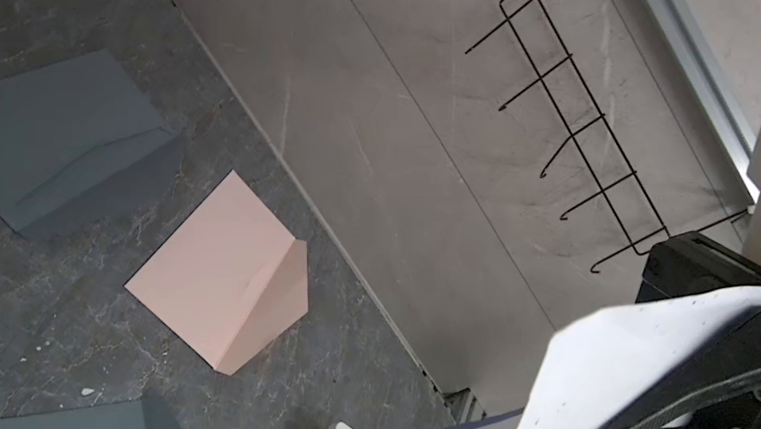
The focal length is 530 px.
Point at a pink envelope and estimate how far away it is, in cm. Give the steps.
Location: (223, 280)
Opposite edges: (177, 228), (285, 329)
Span in the image = √((285 − 177)² + (329 − 228)²) = 148 px
Physical span ≈ 15.4 cm
Depth = focal length × physical span / span in the image = 530 × 15.4 / 148 = 55.1 cm
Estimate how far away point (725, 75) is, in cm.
56.9
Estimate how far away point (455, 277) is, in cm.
81.0
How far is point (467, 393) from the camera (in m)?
0.88
